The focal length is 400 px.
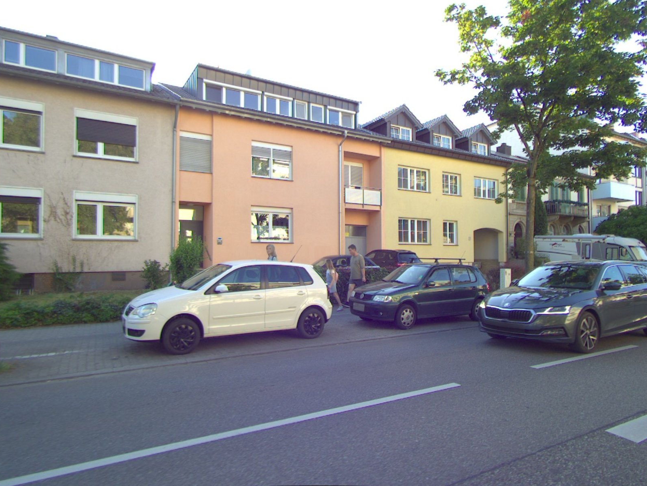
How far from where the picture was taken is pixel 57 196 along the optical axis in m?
15.0

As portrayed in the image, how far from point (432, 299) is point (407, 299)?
2.05 feet

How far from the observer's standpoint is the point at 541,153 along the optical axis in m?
13.6

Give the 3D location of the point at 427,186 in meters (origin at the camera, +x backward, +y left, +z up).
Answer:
(-24.77, -6.45, 3.35)

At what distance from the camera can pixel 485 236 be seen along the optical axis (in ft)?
97.3

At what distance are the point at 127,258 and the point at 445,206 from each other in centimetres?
1844

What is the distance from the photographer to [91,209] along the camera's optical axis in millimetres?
19184

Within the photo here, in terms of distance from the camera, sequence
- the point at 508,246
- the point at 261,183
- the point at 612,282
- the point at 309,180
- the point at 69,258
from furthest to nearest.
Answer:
1. the point at 508,246
2. the point at 309,180
3. the point at 261,183
4. the point at 69,258
5. the point at 612,282

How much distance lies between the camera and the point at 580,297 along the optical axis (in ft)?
21.8

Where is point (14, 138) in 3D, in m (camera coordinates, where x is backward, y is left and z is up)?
(-17.86, 13.91, 4.51)

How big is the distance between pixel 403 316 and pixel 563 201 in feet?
94.0

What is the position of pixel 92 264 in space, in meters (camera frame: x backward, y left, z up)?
(-15.57, 9.05, -0.81)

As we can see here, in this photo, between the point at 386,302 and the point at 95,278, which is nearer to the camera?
the point at 386,302

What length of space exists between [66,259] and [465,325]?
14413 millimetres

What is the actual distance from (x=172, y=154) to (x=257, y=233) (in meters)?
5.11

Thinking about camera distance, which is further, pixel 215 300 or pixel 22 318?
pixel 22 318

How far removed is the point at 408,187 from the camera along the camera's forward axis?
78.6 feet

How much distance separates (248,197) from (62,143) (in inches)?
297

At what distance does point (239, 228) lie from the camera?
18533 mm

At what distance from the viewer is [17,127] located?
17.9 metres

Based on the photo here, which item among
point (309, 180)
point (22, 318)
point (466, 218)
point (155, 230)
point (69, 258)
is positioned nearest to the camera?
point (22, 318)

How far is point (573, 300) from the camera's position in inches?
259

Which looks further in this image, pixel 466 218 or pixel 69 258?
pixel 466 218
